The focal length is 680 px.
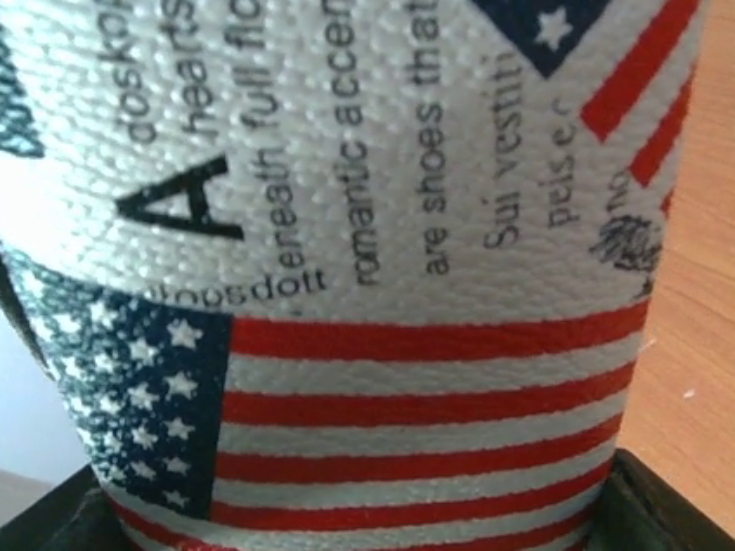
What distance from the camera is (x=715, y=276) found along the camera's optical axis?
1.075 feet

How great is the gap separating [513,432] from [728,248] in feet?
0.983

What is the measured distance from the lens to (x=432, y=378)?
0.066 meters

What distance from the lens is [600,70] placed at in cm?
5.0

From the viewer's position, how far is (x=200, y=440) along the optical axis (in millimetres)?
68

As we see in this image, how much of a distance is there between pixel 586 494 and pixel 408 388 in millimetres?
29

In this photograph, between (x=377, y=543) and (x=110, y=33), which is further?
(x=377, y=543)

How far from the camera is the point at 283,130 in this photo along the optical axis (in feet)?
0.164

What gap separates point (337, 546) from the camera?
78mm

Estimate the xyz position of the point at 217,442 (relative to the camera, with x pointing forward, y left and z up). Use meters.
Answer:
(0.068, 0.015, -0.016)

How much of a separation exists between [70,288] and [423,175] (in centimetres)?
3.2

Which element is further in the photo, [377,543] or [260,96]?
[377,543]

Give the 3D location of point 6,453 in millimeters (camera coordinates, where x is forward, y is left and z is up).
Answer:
(756, 402, -197)

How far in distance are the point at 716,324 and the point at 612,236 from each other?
300 mm

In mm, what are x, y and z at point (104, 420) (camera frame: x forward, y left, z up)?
(66, 26, -14)

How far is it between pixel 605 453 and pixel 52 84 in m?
0.066

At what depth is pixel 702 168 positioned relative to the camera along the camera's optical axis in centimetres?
34.6

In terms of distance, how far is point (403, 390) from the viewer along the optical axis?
0.066 metres

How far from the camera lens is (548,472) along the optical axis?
7.5cm

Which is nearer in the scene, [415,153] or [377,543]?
[415,153]
